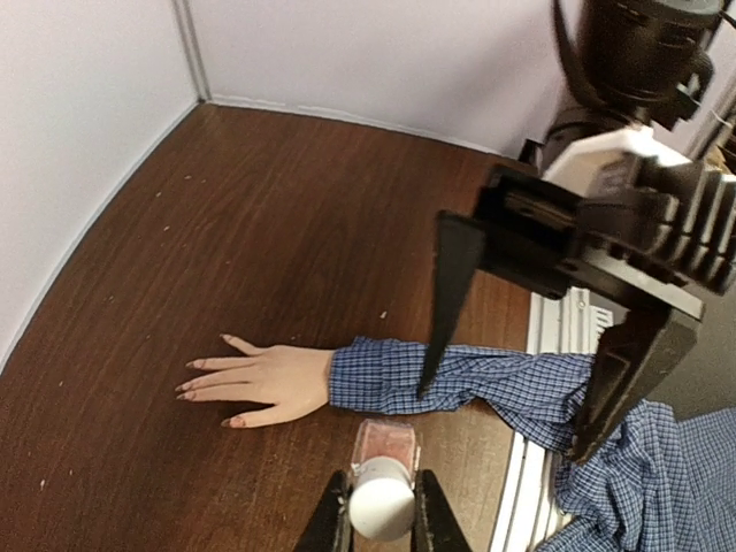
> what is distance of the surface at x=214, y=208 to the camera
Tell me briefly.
The camera is separated from the surface at x=214, y=208 by 0.554m.
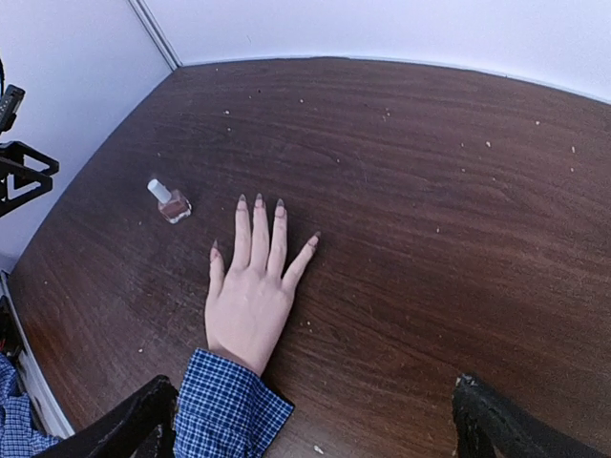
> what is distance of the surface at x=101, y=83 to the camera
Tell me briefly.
The camera is separated from the surface at x=101, y=83 by 0.645m.
